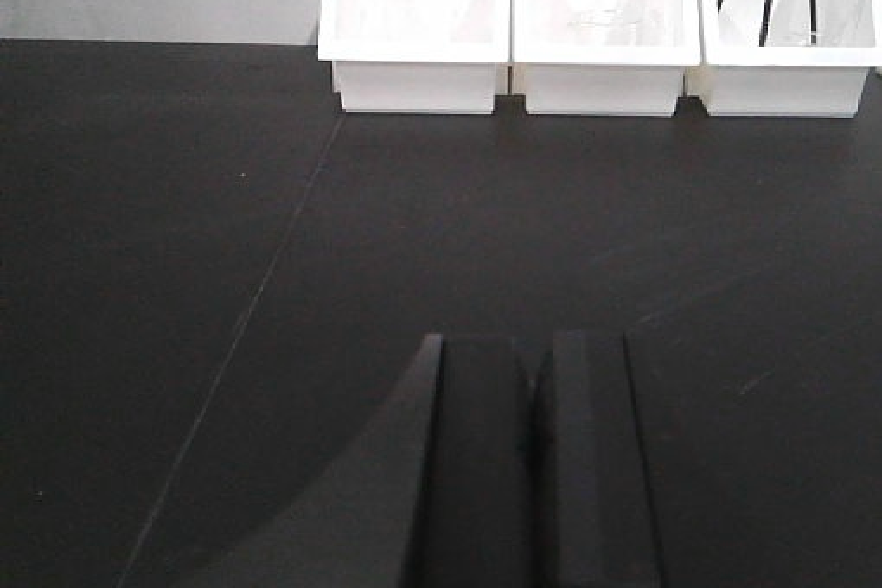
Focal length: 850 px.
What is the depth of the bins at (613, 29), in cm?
69.3
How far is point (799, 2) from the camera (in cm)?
77.9
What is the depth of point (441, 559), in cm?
7.8
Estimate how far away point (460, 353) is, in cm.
10.8
